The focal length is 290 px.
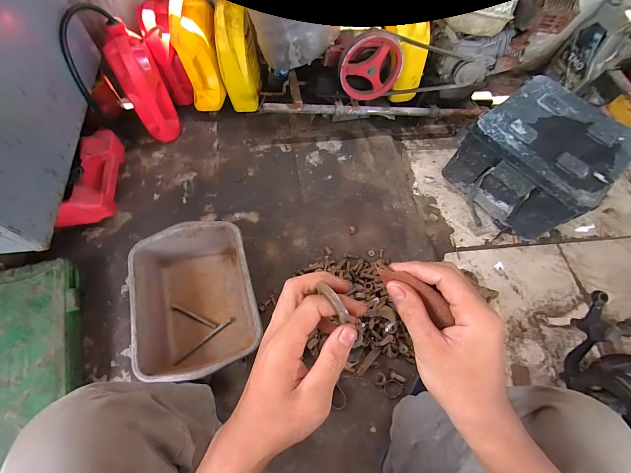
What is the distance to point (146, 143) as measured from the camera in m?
0.961

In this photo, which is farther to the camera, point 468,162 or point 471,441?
point 468,162

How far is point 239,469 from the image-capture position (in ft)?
0.659

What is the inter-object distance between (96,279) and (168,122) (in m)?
0.524

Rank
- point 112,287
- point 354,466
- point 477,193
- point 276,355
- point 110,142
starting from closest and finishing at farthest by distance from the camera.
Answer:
1. point 276,355
2. point 354,466
3. point 112,287
4. point 110,142
5. point 477,193

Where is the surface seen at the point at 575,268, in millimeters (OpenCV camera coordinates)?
(798, 99, 884)

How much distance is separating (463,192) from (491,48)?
44.9 centimetres

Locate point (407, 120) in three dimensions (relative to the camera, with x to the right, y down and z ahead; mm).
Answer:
(354, -443, 1107)

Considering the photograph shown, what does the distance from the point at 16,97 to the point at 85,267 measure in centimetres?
42.2

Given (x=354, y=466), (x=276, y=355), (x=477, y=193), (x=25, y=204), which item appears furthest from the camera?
(x=477, y=193)

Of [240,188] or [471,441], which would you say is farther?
[240,188]

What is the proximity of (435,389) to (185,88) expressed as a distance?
1114 mm

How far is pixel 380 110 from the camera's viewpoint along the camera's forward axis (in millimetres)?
952

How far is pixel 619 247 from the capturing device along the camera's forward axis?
923mm

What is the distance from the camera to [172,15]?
0.768 m

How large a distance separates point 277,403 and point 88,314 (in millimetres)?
764

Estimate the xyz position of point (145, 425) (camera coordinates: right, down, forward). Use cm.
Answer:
(-17.1, 18.9, 29.0)

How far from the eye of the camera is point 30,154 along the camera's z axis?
1.921ft

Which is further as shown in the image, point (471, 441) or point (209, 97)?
point (209, 97)

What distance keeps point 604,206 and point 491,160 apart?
1.698ft

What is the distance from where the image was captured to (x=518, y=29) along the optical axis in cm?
83.6

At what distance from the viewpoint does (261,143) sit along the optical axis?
39.67 inches

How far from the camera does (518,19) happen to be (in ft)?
2.700
